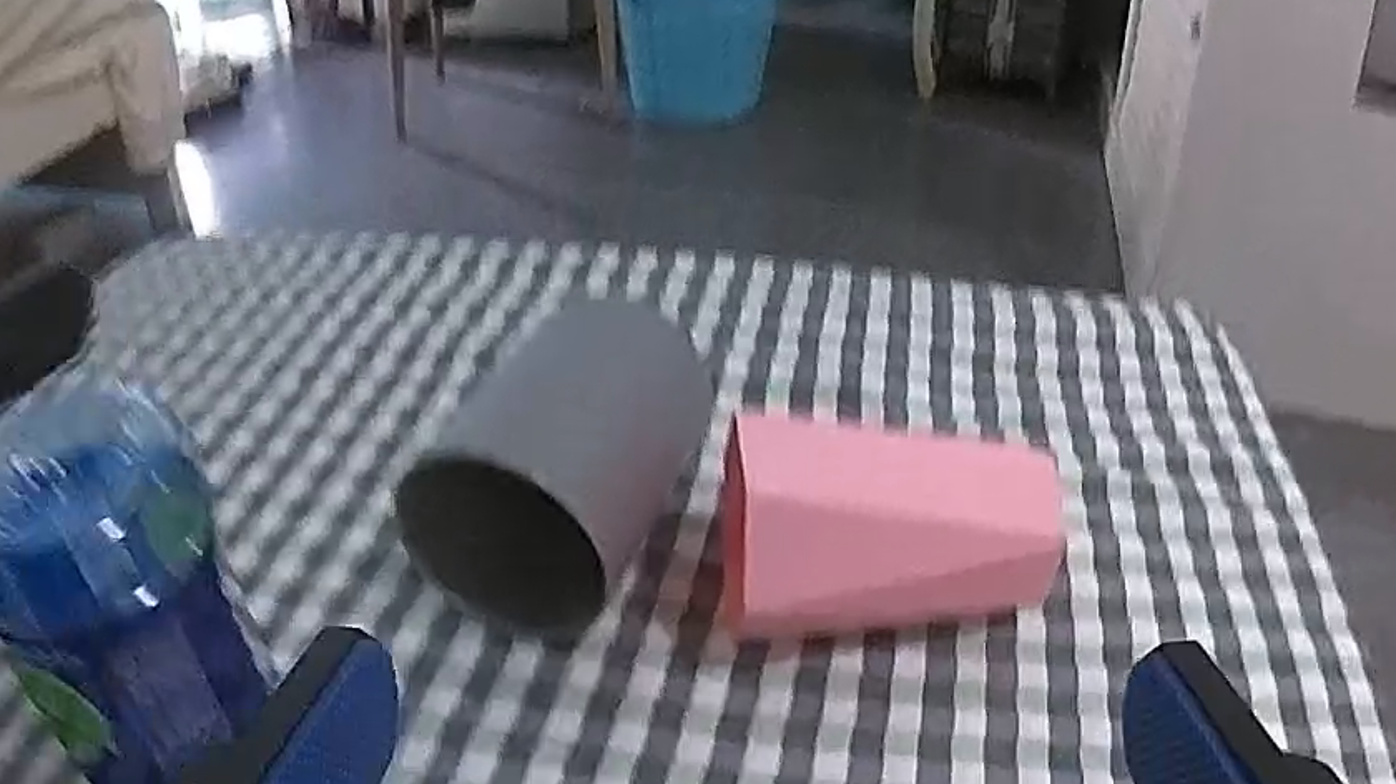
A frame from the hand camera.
Query: Guess how far the grey cup at x=557, y=465 is from the lens. Report lengths in centimetres.
Result: About 27 centimeters.
Query: How wide is the grey cup at x=557, y=465, so I know how far to open the claw, in centimetres?
Result: About 7 centimeters.
Query: For the log: distance between the blue bottle at x=85, y=495 and the grey cup at x=557, y=465, in centimetres?
Result: About 13 centimeters.
Query: Can u tell how long the grey cup at x=557, y=465 is
Report lengths in centimetres.
Result: About 11 centimeters.
